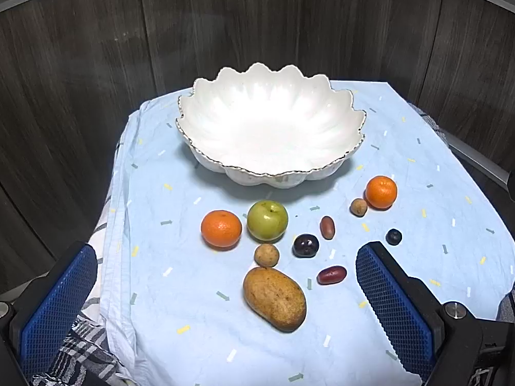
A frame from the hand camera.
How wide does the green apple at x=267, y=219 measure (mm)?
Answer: 47 mm.
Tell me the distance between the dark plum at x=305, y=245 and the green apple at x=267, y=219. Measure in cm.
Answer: 5.1 cm.
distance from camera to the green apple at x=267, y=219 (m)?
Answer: 0.341 m.
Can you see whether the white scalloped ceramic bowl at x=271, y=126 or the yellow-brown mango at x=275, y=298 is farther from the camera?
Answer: The white scalloped ceramic bowl.
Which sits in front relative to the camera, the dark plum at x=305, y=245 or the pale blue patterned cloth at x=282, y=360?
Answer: The pale blue patterned cloth.
